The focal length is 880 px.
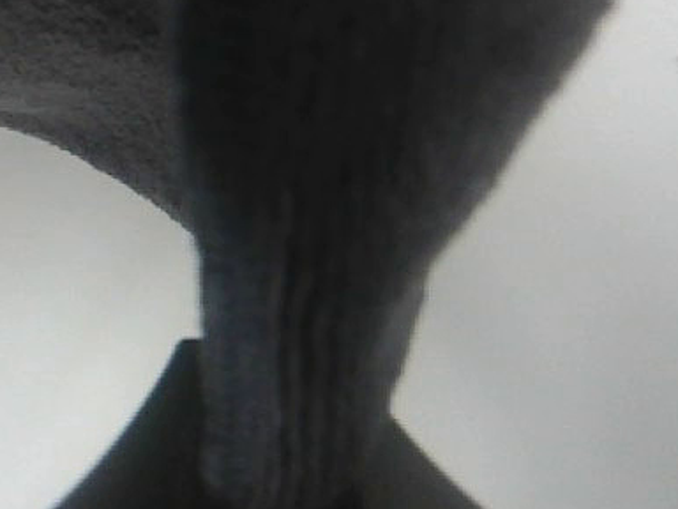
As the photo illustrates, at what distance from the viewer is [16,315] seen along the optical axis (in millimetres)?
315

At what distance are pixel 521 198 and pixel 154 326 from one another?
134mm

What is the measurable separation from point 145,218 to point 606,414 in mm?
170

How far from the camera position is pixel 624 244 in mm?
301

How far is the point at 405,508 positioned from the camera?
0.080m

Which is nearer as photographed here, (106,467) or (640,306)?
(106,467)

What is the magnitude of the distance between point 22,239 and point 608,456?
214 mm

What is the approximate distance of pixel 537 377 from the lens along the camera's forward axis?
0.287m

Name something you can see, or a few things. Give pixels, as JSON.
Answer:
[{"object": "towel", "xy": [359, 45]}]

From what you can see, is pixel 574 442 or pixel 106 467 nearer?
pixel 106 467

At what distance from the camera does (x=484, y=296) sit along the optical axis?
29.9cm

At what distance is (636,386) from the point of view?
28.4 cm

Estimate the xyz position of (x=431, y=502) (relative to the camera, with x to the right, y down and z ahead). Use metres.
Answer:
(0.008, 0.022, 0.081)

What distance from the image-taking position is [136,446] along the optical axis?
0.290ft

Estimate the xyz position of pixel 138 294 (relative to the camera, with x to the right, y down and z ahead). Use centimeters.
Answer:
(-7.2, 1.4, 31.4)

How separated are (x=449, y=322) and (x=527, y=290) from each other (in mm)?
27

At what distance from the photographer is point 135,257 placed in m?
0.320
